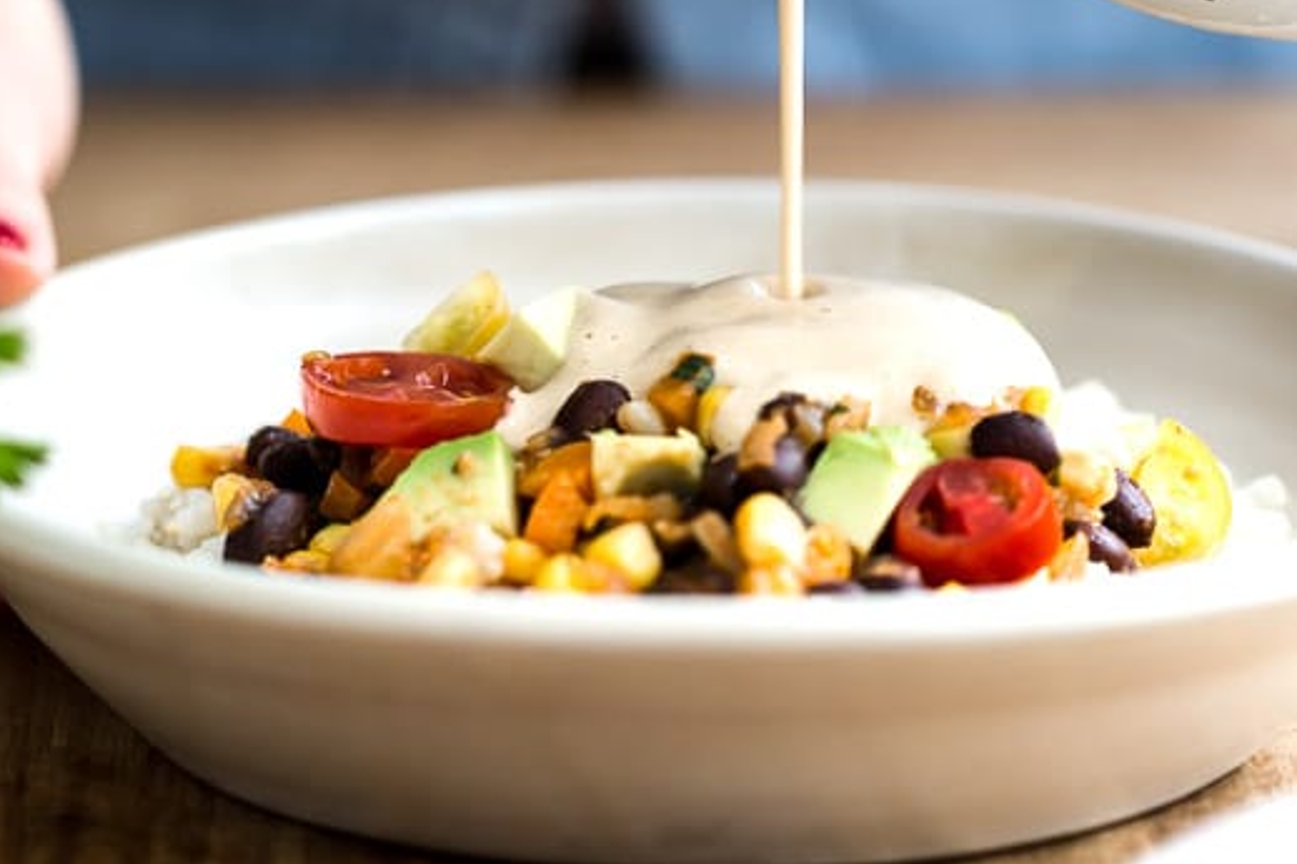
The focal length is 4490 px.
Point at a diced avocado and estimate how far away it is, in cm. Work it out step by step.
Location: (434, 507)
Opposite edges: (334, 569), (514, 457)
Span in pixels = sqrt((514 - 334)^2 + (569 - 457)^2) = 212 px
Real span ≈ 2.5 cm
Distance = focal length * real span / span in pixels = 4490 * 2.5 / 212 = 52.9 cm
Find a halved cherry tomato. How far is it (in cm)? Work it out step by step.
Location: (401, 396)
Opposite edges: (304, 396), (509, 399)
Span in pixels = sqrt((509 - 304)^2 + (399 - 396)^2) = 205 px
Real span ≈ 2.6 cm
Distance = focal length * real span / span in pixels = 4490 * 2.6 / 205 = 56.9 cm
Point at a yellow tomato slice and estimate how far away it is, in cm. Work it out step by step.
Location: (1183, 497)
Opposite edges: (1178, 421), (1185, 559)
Span in pixels = sqrt((1185 - 1178)^2 + (559 - 421)^2) = 138 px
Real span ≈ 1.7 cm
Distance = focal length * real span / span in pixels = 4490 * 1.7 / 138 = 55.3 cm
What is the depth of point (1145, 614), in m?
0.479
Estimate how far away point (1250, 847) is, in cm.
47.0
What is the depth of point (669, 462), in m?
0.540
